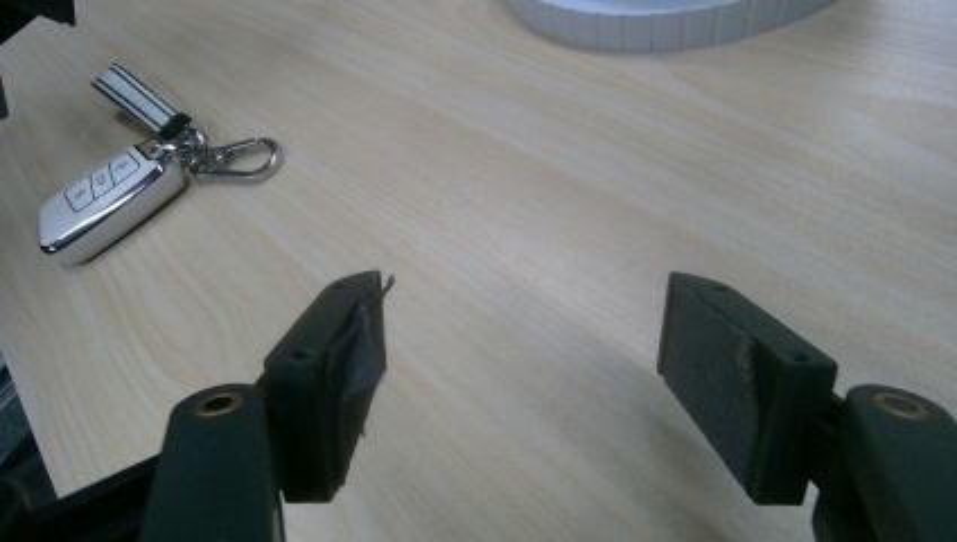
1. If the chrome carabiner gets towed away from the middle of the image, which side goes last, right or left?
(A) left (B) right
B
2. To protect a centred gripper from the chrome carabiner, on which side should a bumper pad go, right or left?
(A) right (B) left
B
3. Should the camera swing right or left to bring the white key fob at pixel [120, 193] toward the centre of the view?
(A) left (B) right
A
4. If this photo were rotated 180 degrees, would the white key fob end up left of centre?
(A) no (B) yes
A
